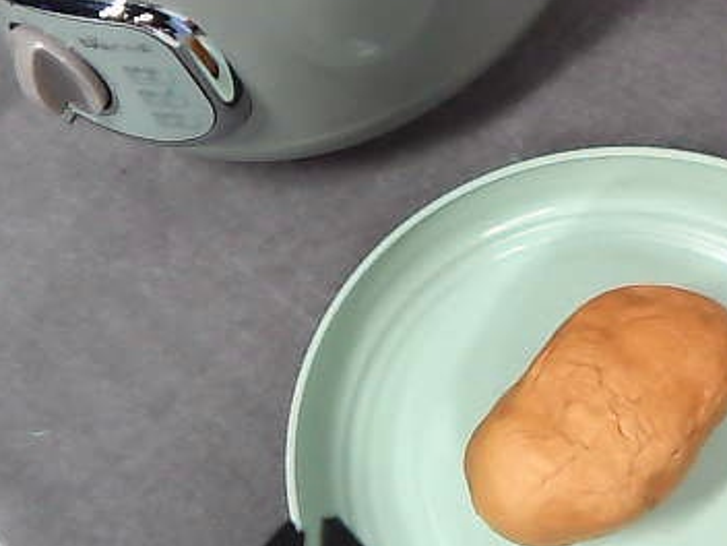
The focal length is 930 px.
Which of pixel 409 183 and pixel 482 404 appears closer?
pixel 482 404

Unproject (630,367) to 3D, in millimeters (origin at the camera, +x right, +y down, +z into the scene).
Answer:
(73, 26, 259)

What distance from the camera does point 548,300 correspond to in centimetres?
32.8

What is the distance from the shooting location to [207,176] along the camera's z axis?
1.295ft

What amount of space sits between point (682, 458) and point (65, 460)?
0.229 metres

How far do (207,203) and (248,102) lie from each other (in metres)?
0.080

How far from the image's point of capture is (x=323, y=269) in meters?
0.363

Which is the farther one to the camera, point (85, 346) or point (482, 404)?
point (85, 346)

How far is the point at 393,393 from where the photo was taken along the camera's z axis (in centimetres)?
32.6

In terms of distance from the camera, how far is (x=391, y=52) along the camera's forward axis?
1.027 ft

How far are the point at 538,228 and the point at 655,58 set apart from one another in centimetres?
8.4

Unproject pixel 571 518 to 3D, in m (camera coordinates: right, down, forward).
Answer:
(0.057, 0.068, 0.260)

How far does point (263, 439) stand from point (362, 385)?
0.046m

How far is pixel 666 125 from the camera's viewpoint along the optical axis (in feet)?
1.147

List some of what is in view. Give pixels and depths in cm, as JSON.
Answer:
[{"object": "potato", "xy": [610, 416], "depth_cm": 25.7}, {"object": "steamer", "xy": [312, 21], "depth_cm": 29.1}]

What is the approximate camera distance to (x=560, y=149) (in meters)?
0.357

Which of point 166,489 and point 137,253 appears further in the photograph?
point 137,253

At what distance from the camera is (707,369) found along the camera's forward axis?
10.23 inches
